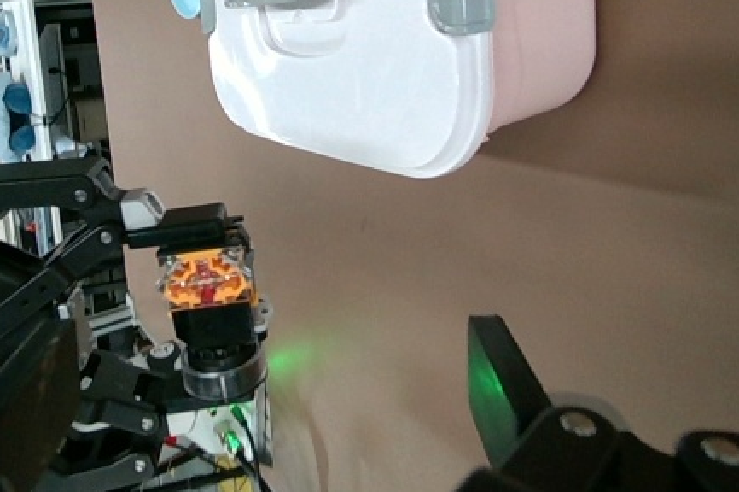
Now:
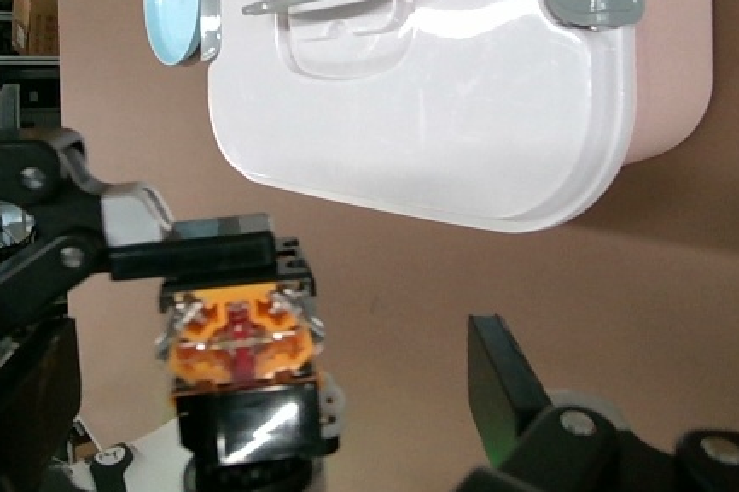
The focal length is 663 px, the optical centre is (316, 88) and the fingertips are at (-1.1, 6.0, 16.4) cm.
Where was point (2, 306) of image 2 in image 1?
[71, 266]
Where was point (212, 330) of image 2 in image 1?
[188, 275]
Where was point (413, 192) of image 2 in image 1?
[354, 146]
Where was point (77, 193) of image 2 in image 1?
[106, 201]
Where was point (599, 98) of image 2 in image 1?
[466, 84]
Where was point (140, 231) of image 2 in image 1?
[144, 220]
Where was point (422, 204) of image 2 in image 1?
[361, 155]
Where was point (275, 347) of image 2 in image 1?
[225, 283]
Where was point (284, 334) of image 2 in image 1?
[230, 276]
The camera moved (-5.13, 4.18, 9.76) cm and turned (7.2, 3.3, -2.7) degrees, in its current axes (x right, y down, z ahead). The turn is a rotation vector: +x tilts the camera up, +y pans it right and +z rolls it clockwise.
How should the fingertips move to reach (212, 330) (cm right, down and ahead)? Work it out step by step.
In image 1: (188, 275)
Lens distortion: small
Without the rotation = (188, 275) rotated by (-7.2, -3.3, 2.7) degrees = (130, 364)
Disparity in x = 130 - 212 = -82 px
Pixels from centre = 130 - 316 = -186 px
Depth = (focal length × move right - pixels from centre × move ahead) / disparity = (663 × (-5.13) - (-186) × 9.76) / (-82) = (-3401.19 - (-1815.36)) / (-82) = -1585.83 / (-82) = 19.3 cm
Right of the camera = (x - centre x) × depth / focal length = (212 - 316) × 19.3 / 663 = -3.0 cm
Down from the camera = (y - centre y) × depth / focal length = (330 - 88) × 19.3 / 663 = 7.0 cm
From the fingertips = (right, down, depth) - fingertips = (-3.0, 7.0, 19.3) - (-1.1, 6.0, 16.4) = (-1.9, 1.0, 2.9) cm
Would closing now pinch that exact spot? no
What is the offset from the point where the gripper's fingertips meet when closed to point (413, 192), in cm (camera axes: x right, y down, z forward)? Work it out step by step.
In image 1: (354, 146)
Lens distortion: small
Without the rotation = (354, 146) rotated by (-7.2, -3.3, 2.7) degrees = (311, 232)
Disparity in x = 311 - 413 = -102 px
Pixels from centre = 311 - 316 = -5 px
Depth = (focal length × move right - pixels from centre × move ahead) / disparity = (663 × (-5.13) - (-5) × 9.76) / (-102) = (-3401.19 - (-48.8)) / (-102) = -3352.39 / (-102) = 32.9 cm
Right of the camera = (x - centre x) × depth / focal length = (413 - 316) × 32.9 / 663 = 4.8 cm
Down from the camera = (y - centre y) × depth / focal length = (192 - 88) × 32.9 / 663 = 5.2 cm
From the fingertips = (right, down, depth) - fingertips = (4.8, 5.2, 32.9) - (-1.1, 6.0, 16.4) = (5.9, -0.8, 16.5) cm
Would closing now pinch that exact spot? no
